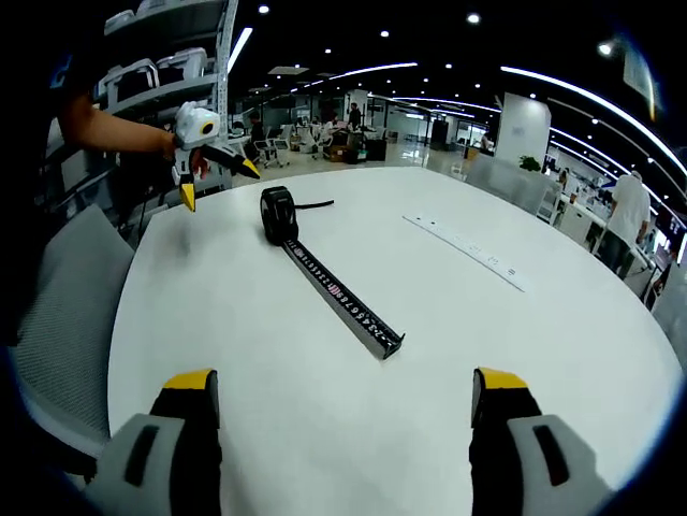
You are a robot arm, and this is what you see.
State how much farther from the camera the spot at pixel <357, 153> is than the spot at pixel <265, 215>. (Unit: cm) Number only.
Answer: 410.7
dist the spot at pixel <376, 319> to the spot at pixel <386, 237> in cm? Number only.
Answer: 20.9
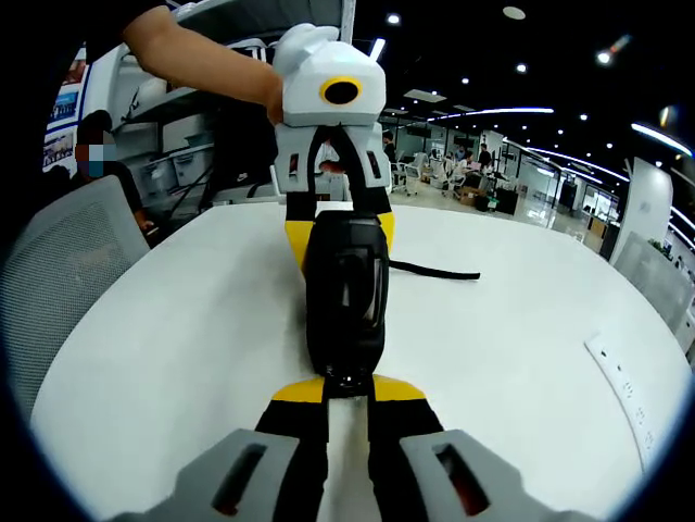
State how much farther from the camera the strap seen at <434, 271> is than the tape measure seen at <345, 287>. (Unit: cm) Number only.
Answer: 13.3
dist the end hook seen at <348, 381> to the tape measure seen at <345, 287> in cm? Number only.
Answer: 5.4
